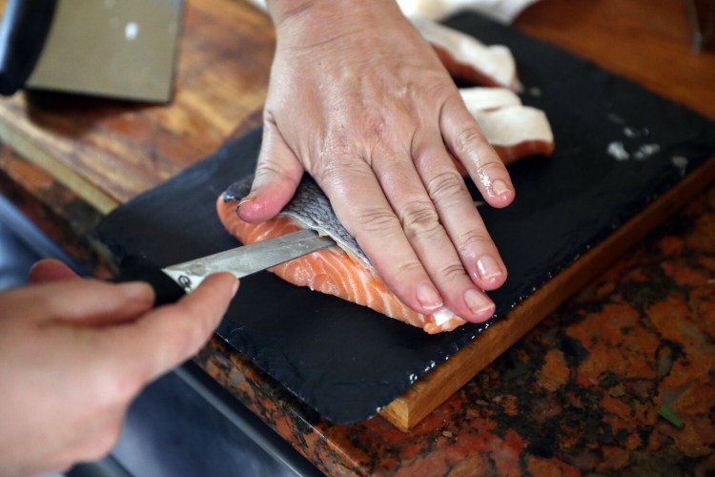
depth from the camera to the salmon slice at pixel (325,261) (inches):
20.6
